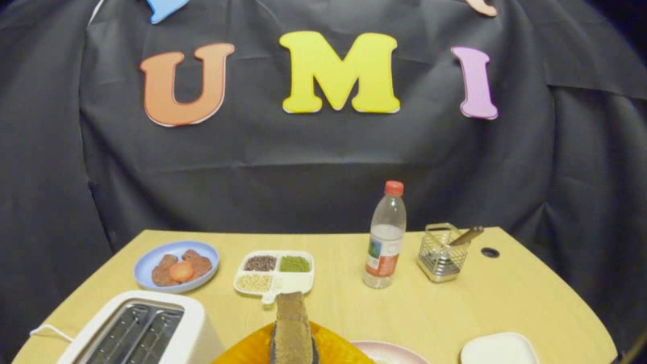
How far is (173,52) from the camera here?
64.0 centimetres

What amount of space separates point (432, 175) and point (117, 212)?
1.11 metres

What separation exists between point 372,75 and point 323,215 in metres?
0.54

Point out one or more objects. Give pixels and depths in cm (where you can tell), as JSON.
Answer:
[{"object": "bread slice", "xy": [292, 345]}, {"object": "toaster", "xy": [128, 357], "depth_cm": 11.6}]

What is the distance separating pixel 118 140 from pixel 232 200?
0.47 meters

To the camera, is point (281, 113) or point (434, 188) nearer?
point (281, 113)

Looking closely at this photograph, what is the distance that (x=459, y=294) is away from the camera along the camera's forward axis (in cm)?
43.2

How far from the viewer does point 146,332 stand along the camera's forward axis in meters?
0.15

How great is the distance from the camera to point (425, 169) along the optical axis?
2.714 feet

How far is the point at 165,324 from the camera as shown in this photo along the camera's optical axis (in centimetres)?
17.1

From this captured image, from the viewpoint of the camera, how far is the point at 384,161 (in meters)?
0.81

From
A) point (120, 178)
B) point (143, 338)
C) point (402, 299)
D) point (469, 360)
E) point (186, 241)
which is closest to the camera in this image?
point (143, 338)

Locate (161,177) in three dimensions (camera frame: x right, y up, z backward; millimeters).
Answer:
(-511, 32, -714)

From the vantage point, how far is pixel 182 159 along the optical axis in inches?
28.36

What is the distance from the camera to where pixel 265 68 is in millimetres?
711

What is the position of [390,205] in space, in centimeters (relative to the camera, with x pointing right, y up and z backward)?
(11.5, -4.4, -43.7)

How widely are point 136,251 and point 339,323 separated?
0.55 metres

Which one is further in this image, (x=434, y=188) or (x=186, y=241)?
(x=434, y=188)
